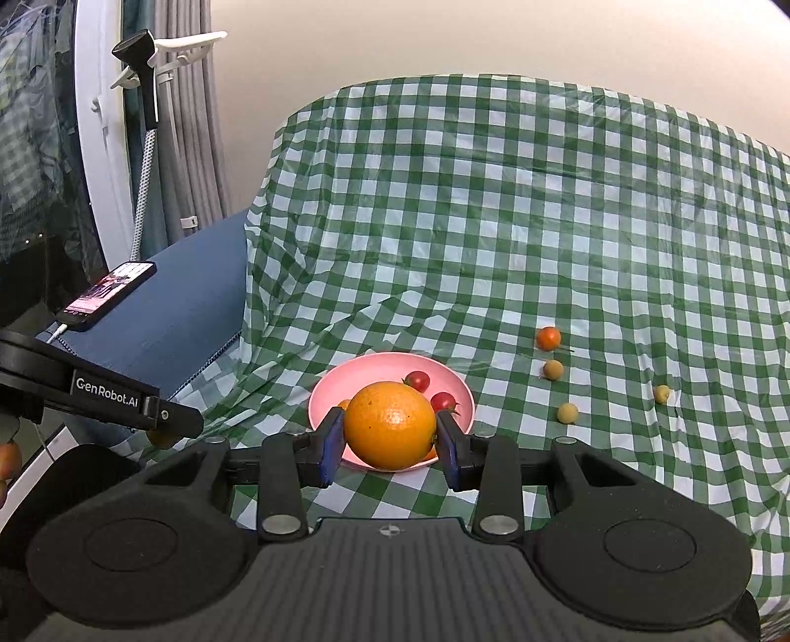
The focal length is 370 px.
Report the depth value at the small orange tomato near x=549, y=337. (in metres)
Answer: about 0.528 metres
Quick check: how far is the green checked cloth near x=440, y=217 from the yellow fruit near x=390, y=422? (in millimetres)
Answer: about 622 millimetres
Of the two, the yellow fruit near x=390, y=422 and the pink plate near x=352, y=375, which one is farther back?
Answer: the pink plate
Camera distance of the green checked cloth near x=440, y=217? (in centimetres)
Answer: about 68.3 centimetres
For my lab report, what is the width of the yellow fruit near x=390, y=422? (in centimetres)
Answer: about 3.2 centimetres
